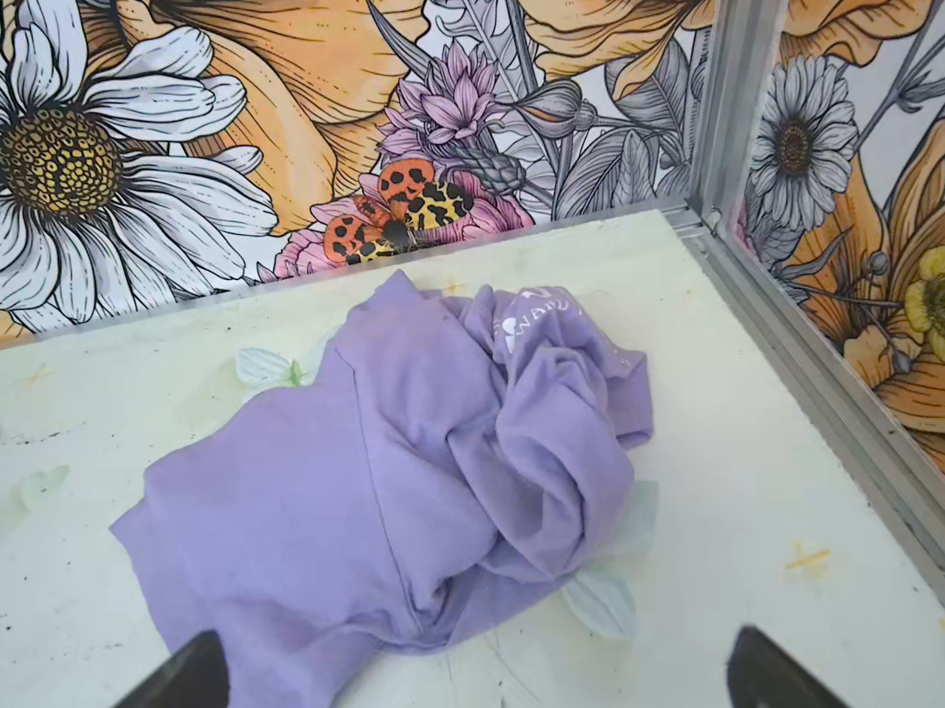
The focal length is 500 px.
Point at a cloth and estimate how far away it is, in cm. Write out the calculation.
Position in the image: (397, 498)
Edges: (165, 639), (609, 342)
Apparent span = √((609 − 165)² + (639 − 342)²) = 534 px
Actual span ≈ 28.7 cm
Depth = focal length × actual span / apparent span = 500 × 28.7 / 534 = 26.9 cm
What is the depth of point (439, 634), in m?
0.253
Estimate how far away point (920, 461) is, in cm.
32.9
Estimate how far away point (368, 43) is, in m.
0.394
